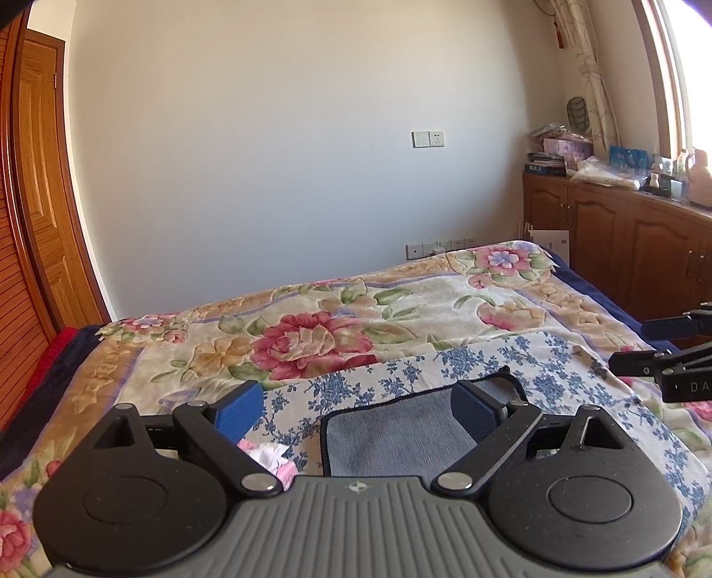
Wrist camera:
Which one is closer to the lens, the blue-flowered cloth at x=547, y=360 or pixel x=363, y=165, in this image? -> the blue-flowered cloth at x=547, y=360
Point to the grey towel. -> x=392, y=437
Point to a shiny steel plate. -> I'd need a view that shows the shiny steel plate, and this one doesn't.
Quick check: how far is pixel x=191, y=127 from pixel x=212, y=326 in cm? -> approx. 109.1 cm
how far away is pixel x=531, y=334 from the camera in this shot
Measure in cm. -> approx. 57.1 cm
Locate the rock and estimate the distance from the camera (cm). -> This photo doesn't show any rock.
Is there a bed in view? Return a boolean. -> true
